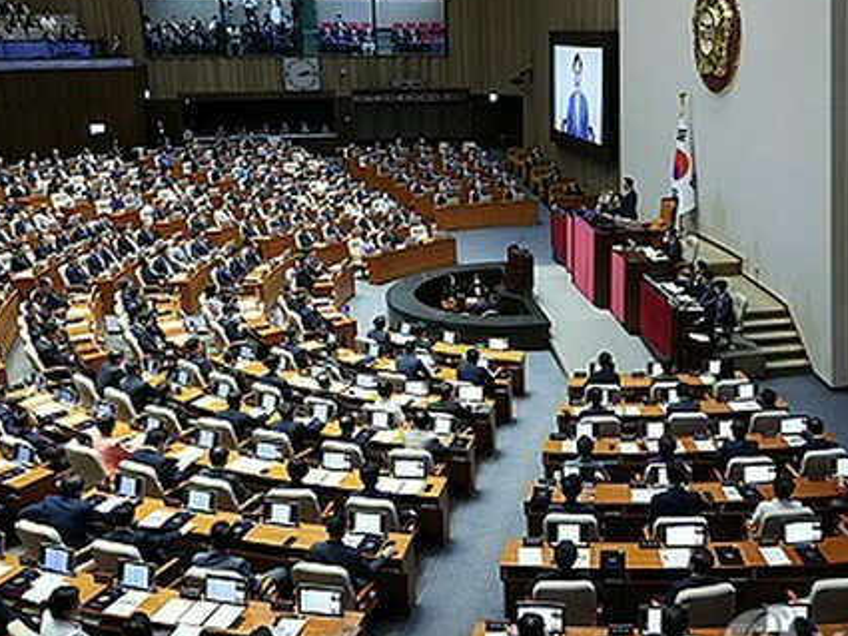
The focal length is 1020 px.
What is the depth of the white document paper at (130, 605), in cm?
778.9
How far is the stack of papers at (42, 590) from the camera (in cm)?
803.9
